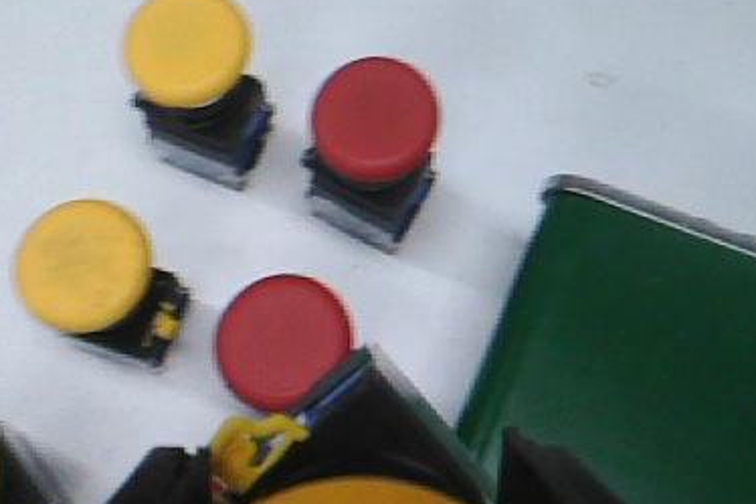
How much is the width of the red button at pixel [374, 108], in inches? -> 1.4 inches.
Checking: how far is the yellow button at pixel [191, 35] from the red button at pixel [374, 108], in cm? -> 5.9 centimetres.
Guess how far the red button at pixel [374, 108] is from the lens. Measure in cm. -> 28.7 centimetres.
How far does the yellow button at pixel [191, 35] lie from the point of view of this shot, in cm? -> 29.3 centimetres.
